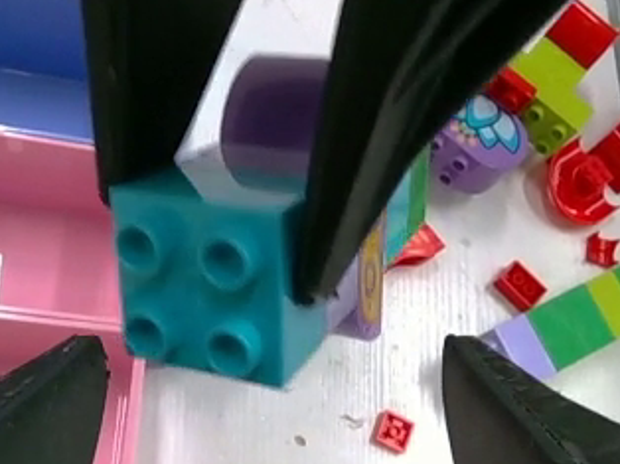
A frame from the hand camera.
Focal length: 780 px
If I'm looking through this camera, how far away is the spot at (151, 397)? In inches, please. The spot at (151, 397) sits about 13.9 inches away.
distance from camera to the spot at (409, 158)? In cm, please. 13.4 centimetres or so.
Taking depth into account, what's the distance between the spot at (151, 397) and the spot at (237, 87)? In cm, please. It comes to 22.2 centimetres.
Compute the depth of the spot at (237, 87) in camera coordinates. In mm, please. Depth: 166 millimetres.
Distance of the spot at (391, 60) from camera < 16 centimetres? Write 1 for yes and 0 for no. 1
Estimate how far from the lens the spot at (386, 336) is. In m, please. Around 0.394 metres.
